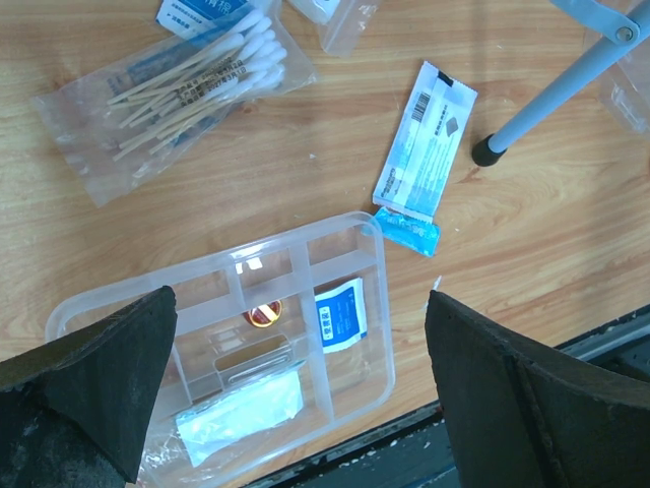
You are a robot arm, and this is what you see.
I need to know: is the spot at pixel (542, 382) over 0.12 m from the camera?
No.

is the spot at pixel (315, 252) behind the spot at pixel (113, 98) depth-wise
Yes.

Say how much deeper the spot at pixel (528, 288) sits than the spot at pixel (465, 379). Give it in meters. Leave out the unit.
0.314

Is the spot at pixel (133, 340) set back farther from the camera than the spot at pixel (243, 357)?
No.

